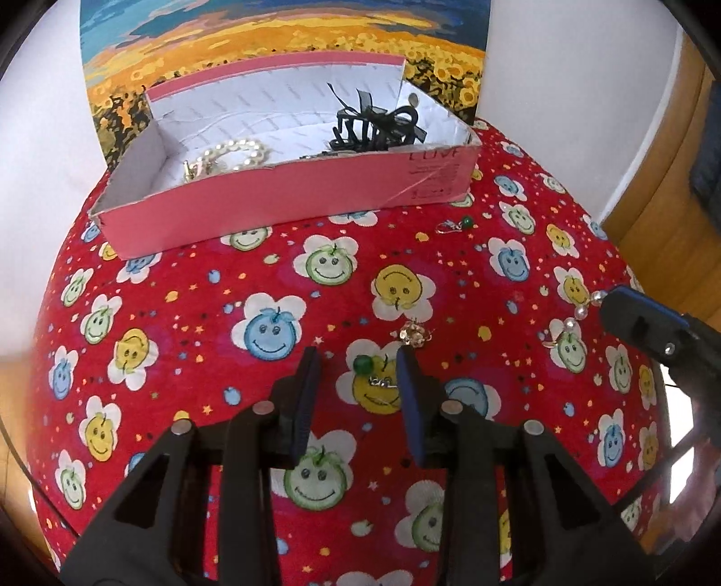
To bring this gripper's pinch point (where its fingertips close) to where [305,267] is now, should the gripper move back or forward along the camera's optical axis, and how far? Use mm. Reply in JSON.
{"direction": "forward", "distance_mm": 23}

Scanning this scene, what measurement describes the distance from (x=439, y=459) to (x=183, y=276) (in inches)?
6.40

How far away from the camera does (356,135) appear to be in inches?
8.63

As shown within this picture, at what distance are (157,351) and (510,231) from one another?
0.816ft

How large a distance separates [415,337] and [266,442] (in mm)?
89

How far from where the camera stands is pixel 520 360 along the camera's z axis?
0.128 m

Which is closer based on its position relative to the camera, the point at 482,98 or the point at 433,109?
the point at 433,109

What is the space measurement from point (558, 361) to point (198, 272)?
0.223 meters

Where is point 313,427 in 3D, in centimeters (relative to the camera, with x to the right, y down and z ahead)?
(-1.9, 6.0, 10.8)

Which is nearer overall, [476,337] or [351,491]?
[351,491]

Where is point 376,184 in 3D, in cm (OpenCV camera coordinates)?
(1.2, -6.5, 16.5)

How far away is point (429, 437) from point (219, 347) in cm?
10.7

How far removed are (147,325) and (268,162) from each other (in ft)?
0.535

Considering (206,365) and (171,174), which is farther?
(171,174)

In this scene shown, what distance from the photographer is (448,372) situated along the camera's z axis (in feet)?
0.409

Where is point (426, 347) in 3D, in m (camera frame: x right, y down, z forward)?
(0.034, 0.029, 0.132)

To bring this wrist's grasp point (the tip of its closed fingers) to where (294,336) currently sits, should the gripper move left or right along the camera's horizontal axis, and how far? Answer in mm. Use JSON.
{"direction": "left", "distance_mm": 30}

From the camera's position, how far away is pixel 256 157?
206mm

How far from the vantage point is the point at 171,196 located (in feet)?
0.411

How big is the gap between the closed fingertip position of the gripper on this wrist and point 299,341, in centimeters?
2.9

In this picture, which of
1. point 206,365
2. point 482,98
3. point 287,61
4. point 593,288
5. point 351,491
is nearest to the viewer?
point 351,491

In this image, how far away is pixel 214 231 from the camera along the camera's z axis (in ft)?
0.525

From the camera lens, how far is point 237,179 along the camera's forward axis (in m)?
0.132

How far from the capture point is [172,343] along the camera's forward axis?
0.123 meters

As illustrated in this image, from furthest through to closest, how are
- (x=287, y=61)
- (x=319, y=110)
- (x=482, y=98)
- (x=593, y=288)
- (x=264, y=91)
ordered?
(x=482, y=98) > (x=319, y=110) > (x=264, y=91) > (x=287, y=61) > (x=593, y=288)

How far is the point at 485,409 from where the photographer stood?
113mm

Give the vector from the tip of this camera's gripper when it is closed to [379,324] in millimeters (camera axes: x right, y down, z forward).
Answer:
(12, -16, 8)
